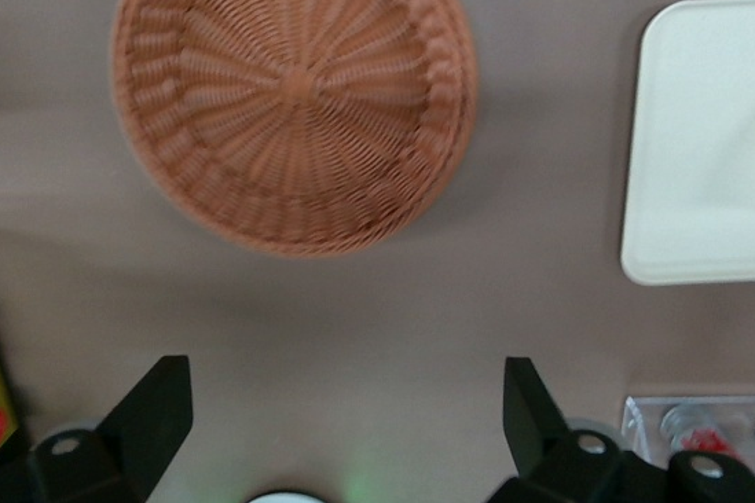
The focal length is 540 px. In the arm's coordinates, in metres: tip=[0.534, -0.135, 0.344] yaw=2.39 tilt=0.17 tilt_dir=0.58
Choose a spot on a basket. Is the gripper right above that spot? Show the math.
Basket: pixel (294, 69)
Spot straight below the gripper: (390, 133)
Gap right in the image ≈ -0.082 m
Gap up in the image ≈ 0.057 m
Image right, in the arm's axes = (cos(yaw), sin(yaw)) = (cos(2.39), sin(2.39)) = (-0.731, 0.683)
Image up, in the arm's axes = (-sin(yaw), cos(yaw)) = (-0.683, -0.731)
Move = gap right * image right + gap up * image up = -0.082 * (-0.731, 0.683) + 0.057 * (-0.683, -0.731) = (0.021, -0.098) m
Goal = tip + move = (0.534, -0.135) + (0.021, -0.098) = (0.555, -0.233) m
Distance to move = sqrt(0.021^2 + (-0.098)^2) = 0.100 m
Lined up (within 0.02 m)? 0.100 >= 0.02, so no
